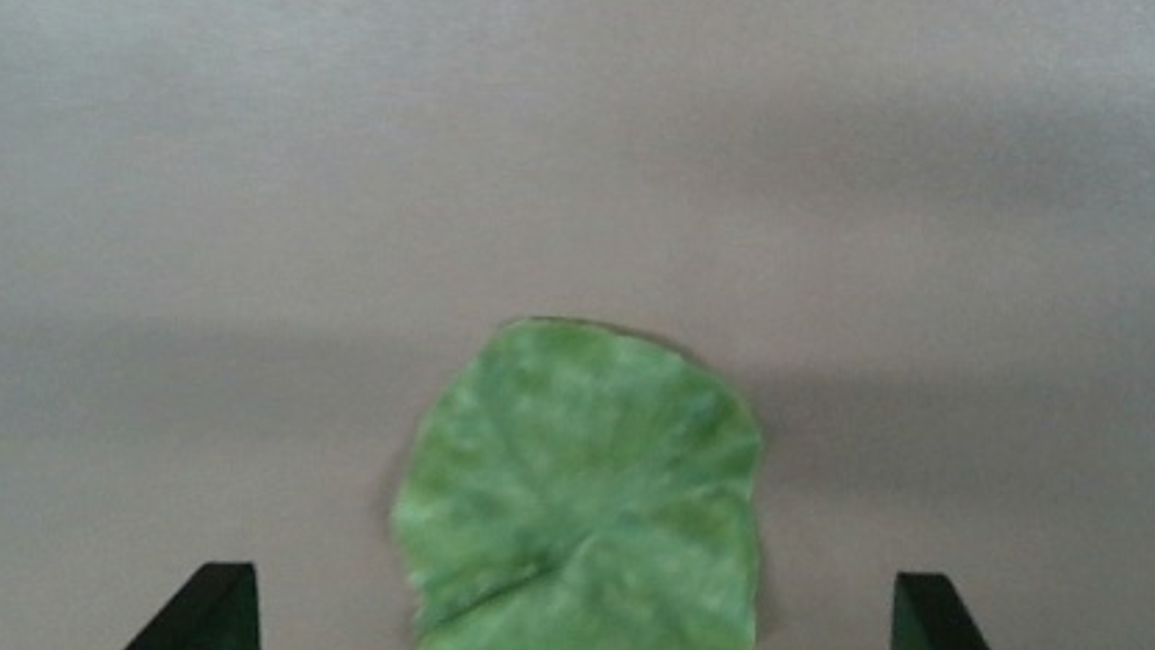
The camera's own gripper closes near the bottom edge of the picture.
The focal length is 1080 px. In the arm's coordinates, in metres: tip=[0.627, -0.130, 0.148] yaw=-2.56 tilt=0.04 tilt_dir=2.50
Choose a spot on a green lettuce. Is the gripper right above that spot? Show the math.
Green lettuce: at (576, 540)
Going straight down, the gripper lands at: (601, 384)
Offset right in the picture: about -0.008 m
Offset up in the picture: about -0.044 m
Picture right, in the arm's axes = (cos(yaw), sin(yaw)) = (cos(-2.56), sin(-2.56)) = (-0.836, -0.549)
Picture up, in the arm's axes = (-sin(yaw), cos(yaw)) = (0.549, -0.836)
Move = offset right * picture right + offset up * picture up = -0.008 * (-0.836, -0.549) + (-0.044) * (0.549, -0.836) = (-0.017, 0.041) m
Goal = tip + move = (0.627, -0.130) + (-0.017, 0.041) = (0.610, -0.089) m
Length of the move = sqrt((-0.017)^2 + 0.041^2) = 0.044 m
Lined up (within 0.02 m)? 0.044 >= 0.02, so no
